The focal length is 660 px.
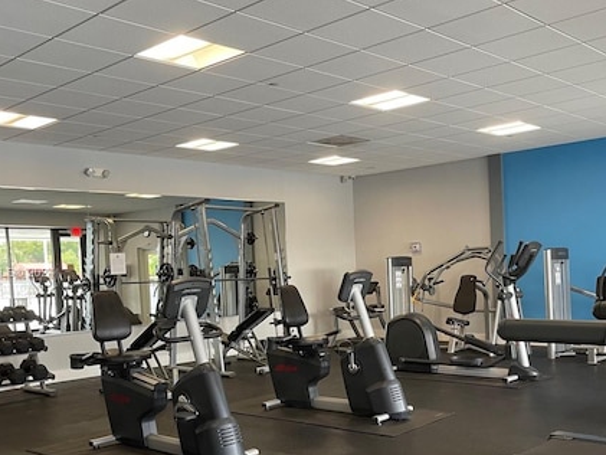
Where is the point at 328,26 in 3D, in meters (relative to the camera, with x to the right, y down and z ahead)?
(0.17, -1.27, 4.28)

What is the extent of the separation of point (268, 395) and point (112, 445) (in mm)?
1974

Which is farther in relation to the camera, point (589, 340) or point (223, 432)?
point (223, 432)

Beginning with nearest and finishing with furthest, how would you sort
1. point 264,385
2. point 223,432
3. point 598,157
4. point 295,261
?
point 223,432 → point 264,385 → point 598,157 → point 295,261

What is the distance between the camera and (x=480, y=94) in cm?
609

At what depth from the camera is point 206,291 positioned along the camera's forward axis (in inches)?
168

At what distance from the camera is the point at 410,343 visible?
23.5 ft

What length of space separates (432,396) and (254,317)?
2.35 metres

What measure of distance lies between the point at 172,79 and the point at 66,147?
3.04 meters

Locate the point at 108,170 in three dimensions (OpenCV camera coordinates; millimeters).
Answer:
(-2346, -678, 8164)

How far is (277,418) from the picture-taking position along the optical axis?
17.3ft

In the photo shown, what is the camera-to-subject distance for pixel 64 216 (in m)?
8.02

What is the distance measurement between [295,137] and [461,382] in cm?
332

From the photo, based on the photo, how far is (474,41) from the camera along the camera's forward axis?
4645 mm

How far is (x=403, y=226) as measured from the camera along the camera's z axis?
1053 centimetres

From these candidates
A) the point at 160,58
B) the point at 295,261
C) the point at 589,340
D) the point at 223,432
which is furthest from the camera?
the point at 295,261

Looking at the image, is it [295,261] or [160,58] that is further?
[295,261]

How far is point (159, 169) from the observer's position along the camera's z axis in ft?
28.4

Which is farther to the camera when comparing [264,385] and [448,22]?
[264,385]

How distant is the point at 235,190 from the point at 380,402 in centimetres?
525

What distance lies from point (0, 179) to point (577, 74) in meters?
5.86

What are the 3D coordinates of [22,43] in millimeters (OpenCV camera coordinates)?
(-1793, -1168, 4401)

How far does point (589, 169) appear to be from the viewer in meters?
8.62
